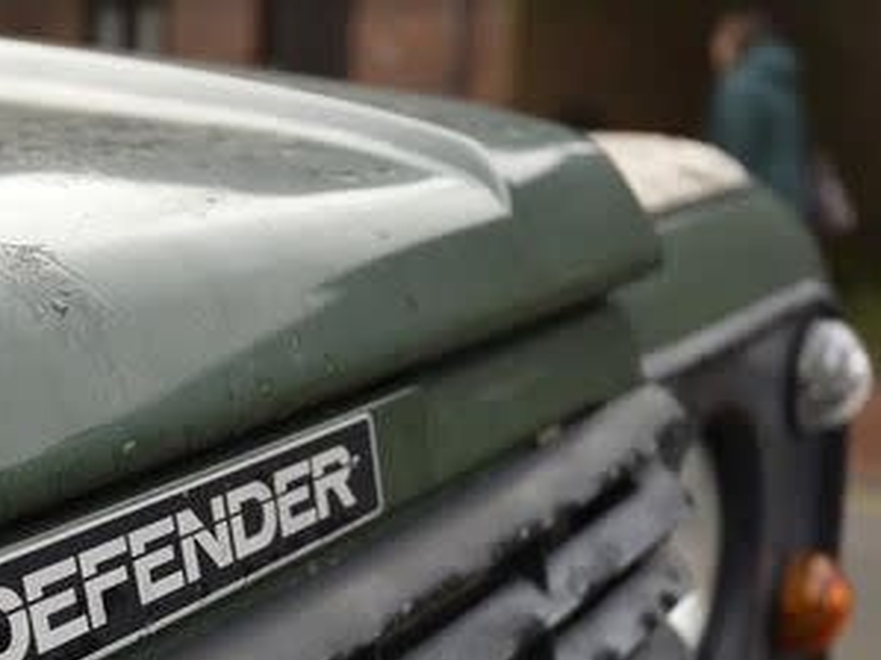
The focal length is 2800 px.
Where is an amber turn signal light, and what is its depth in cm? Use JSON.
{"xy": [814, 605], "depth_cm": 182.6}
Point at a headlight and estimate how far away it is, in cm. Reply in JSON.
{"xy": [699, 546], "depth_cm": 180.0}
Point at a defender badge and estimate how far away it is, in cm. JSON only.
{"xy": [134, 570], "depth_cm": 119.8}
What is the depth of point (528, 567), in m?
1.448
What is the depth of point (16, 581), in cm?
115.7
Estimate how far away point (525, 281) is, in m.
1.413
